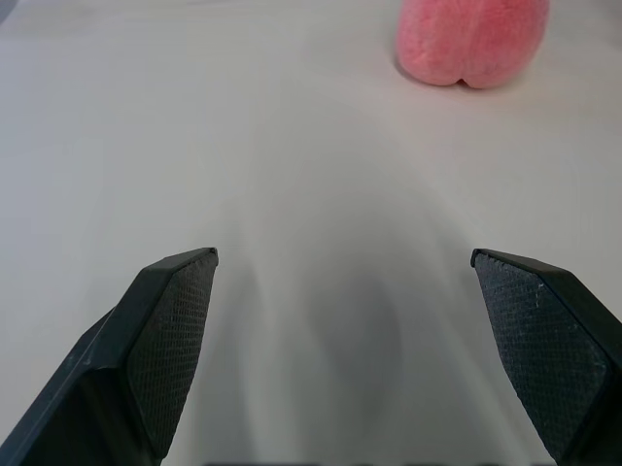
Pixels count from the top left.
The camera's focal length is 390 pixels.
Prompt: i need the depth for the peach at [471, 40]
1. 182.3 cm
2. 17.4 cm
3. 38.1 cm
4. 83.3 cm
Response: 2

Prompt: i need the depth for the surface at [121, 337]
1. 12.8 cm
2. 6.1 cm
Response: 2

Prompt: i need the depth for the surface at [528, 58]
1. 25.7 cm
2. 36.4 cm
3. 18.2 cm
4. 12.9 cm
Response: 3

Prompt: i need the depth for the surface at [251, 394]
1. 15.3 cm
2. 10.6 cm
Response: 2

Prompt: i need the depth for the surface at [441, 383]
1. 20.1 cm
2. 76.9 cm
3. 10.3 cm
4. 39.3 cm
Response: 3

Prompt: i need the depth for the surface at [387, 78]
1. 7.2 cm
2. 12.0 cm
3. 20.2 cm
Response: 3

